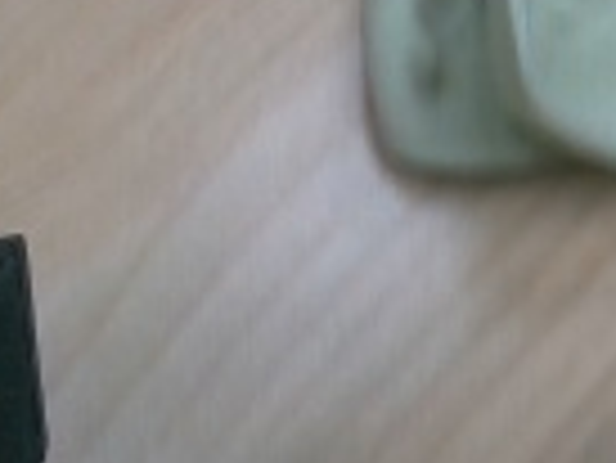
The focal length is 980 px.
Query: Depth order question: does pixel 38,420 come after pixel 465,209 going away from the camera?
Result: no
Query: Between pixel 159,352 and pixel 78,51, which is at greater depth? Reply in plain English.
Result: It would be pixel 78,51.
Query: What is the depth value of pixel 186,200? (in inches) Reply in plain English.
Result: Somewhere near 5.9 inches.
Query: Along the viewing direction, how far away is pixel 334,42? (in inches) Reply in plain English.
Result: 6.5 inches.
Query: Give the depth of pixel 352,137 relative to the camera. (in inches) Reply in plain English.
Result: Around 6.2 inches.
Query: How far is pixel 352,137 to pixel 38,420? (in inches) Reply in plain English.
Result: I'd say 3.0 inches.
